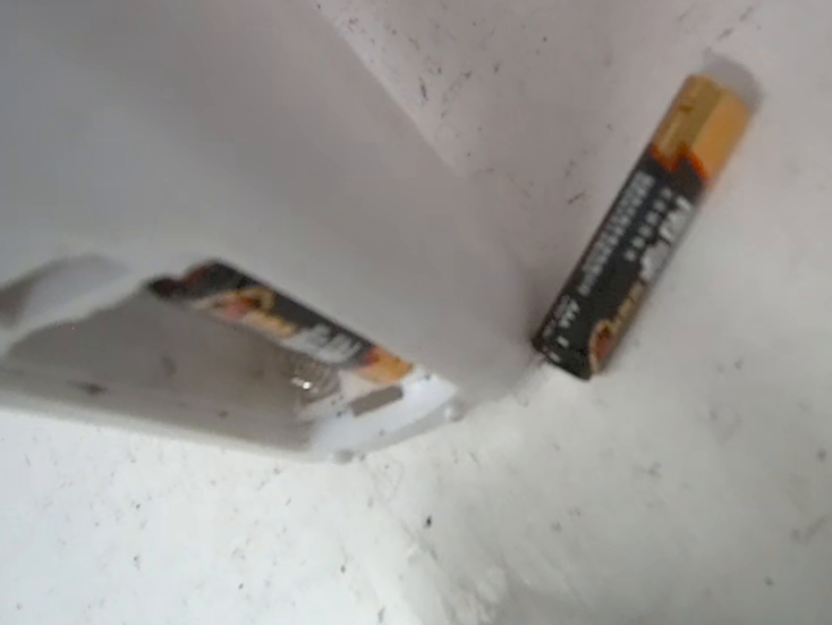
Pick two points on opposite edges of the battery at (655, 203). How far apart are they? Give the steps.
Physical size: about 4.4 cm
Edge pixels: (560, 368), (725, 86)
Size in the image = sqrt((725 - 560)^2 + (368 - 86)^2) = 327 px
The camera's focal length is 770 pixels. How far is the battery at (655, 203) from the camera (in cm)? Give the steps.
Distance from the camera = focal length * physical size / size in the image = 770 * 4.4 / 327 = 10.4 cm
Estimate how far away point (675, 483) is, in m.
0.105
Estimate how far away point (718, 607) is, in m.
0.099
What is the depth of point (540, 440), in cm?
11.6
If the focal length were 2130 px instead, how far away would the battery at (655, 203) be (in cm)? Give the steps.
Distance from the camera = focal length * physical size / size in the image = 2130 * 4.4 / 327 = 28.7 cm
